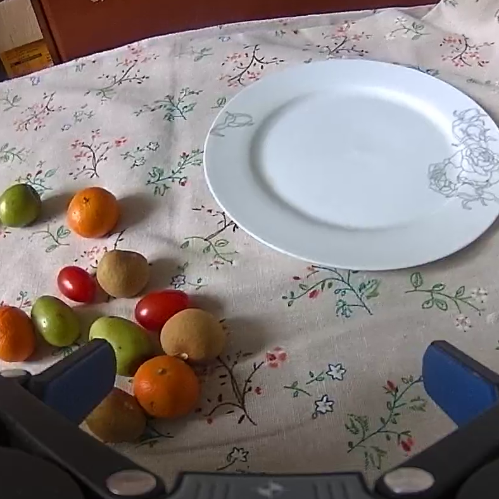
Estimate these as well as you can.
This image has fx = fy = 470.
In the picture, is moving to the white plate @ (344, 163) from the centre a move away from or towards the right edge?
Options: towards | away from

towards

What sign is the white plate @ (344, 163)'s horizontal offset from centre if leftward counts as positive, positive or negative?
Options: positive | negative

negative

